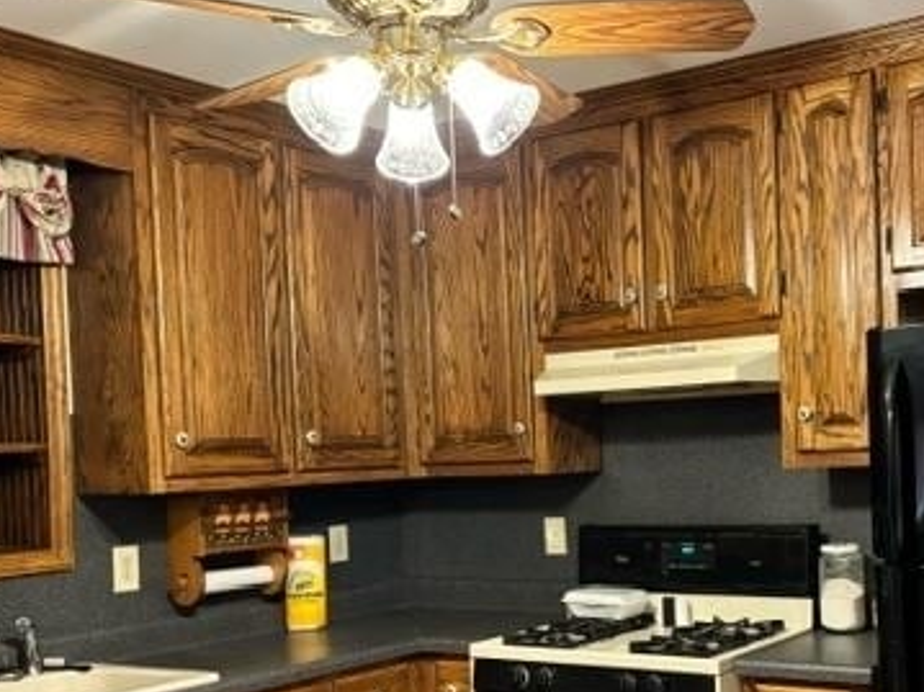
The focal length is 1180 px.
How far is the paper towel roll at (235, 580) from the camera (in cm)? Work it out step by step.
Edges: (203, 583), (275, 575)
Physical size ≈ 20.1 cm
Size in pixels = √((275 - 203)² + (583 - 575)²) = 72 px
Distance = focal length · physical size / size in pixels = 1180 · 20.1 / 72 = 329.4 cm
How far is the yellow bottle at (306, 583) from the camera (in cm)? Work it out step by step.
Edges: (306, 533), (306, 632)
Physical size ≈ 28.6 cm
Size in pixels = 632 - 533 = 99 px
Distance = focal length · physical size / size in pixels = 1180 · 28.6 / 99 = 340.9 cm
